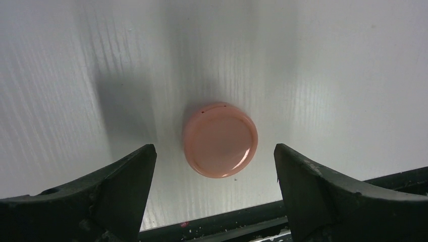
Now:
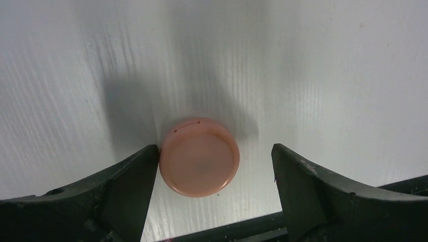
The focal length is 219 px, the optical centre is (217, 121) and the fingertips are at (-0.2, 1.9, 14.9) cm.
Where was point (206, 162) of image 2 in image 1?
[228, 145]
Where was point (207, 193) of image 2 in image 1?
[228, 176]
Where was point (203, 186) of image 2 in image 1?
[225, 169]
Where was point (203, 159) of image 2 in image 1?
[226, 142]
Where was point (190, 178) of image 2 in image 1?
[213, 160]
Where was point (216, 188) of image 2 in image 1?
[236, 169]
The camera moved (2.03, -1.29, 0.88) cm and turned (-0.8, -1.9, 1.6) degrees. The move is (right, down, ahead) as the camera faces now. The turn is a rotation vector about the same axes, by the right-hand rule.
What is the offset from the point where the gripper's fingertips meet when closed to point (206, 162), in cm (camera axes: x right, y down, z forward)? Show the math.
Same point in image 1: (228, 145)
Lens distortion: small
With the camera's turn undone = (228, 145) rotated by (0.8, 1.9, -1.6) degrees = (236, 142)
Shift in x = 236 - 206 = 30 px
Pixels from centre = 236 - 217 = 19 px
Depth = (focal length · move right - pixels from centre · move ahead) / shift = (219 · 2.03 - 19 · 0.88) / 30 = (444.57 - 16.72) / 30 = 427.85 / 30 = 14.3 cm
Right of the camera = (x - centre x) · depth / focal length = (206 - 217) · 14.3 / 219 = -0.7 cm
Down from the camera = (y - centre y) · depth / focal length = (162 - 121) · 14.3 / 219 = 2.7 cm
From the fingertips = (right, down, depth) - fingertips = (-0.7, 2.7, 14.3) - (-0.2, 1.9, 14.9) = (-0.5, 0.8, -0.6) cm
Between the fingers? yes
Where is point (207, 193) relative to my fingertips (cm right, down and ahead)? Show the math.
Same point in image 1: (228, 176)
Lens distortion: small
With the camera's turn undone = (228, 176) rotated by (0.8, 1.9, -1.6) degrees = (237, 172)
Shift in x = 237 - 207 = 30 px
Pixels from centre = 237 - 217 = 20 px
Depth = (focal length · move right - pixels from centre · move ahead) / shift = (219 · 2.03 - 20 · 0.88) / 30 = (444.57 - 17.6) / 30 = 426.97 / 30 = 14.2 cm
Right of the camera = (x - centre x) · depth / focal length = (207 - 217) · 14.2 / 219 = -0.6 cm
Down from the camera = (y - centre y) · depth / focal length = (193 - 121) · 14.2 / 219 = 4.7 cm
From the fingertips = (right, down, depth) - fingertips = (-0.6, 4.7, 14.2) - (-0.2, 1.9, 14.9) = (-0.4, 2.8, -0.7) cm
Between the fingers? maybe
